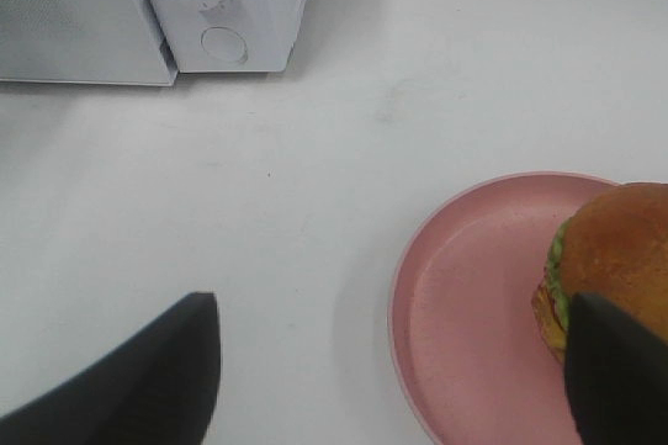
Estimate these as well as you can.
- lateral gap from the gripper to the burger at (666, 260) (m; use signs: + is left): -0.126
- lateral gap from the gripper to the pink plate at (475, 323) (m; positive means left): -0.054
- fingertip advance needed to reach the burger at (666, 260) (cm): 14.5
